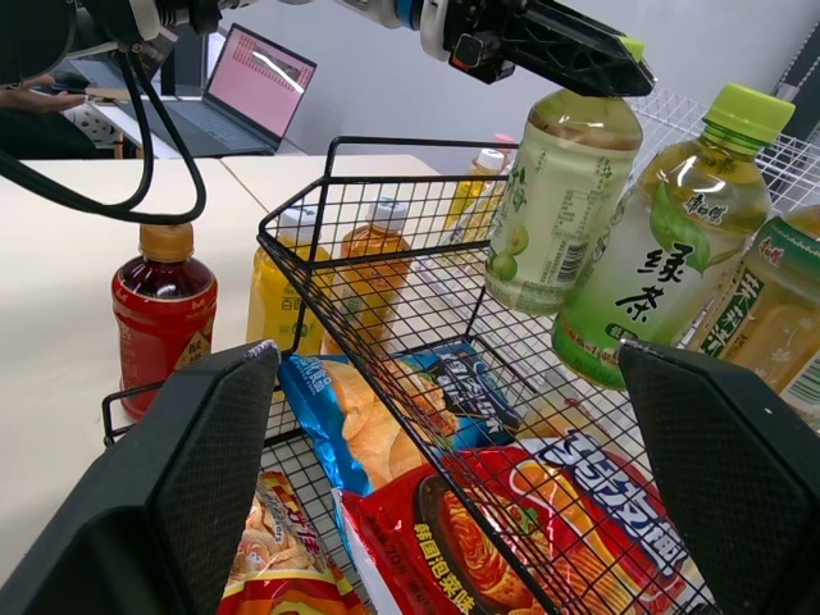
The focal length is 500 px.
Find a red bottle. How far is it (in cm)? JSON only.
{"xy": [163, 291], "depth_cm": 30.7}
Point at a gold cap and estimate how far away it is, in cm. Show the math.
Location: (163, 244)
Edges: (166, 226), (166, 262)
Span in the image = 262 - 226 = 36 px
Actual span ≈ 2.2 cm
Distance from the camera = focal length · actual span / span in the image = 500 · 2.2 / 36 = 30.6 cm
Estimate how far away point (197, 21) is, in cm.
28.1
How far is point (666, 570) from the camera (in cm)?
29.9
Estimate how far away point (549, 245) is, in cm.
26.0
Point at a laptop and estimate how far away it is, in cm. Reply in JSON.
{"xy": [246, 109], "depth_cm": 111.0}
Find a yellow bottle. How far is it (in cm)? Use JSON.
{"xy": [274, 300], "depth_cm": 36.6}
